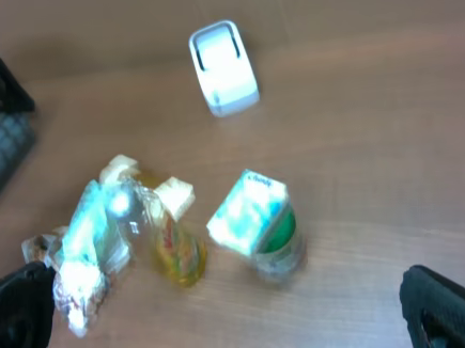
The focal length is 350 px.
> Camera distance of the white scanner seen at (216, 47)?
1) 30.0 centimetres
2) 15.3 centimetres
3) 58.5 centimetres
3)
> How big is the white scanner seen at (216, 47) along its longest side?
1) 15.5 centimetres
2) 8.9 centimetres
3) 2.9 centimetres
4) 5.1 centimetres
1)
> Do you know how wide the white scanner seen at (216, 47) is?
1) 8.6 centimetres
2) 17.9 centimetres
1)
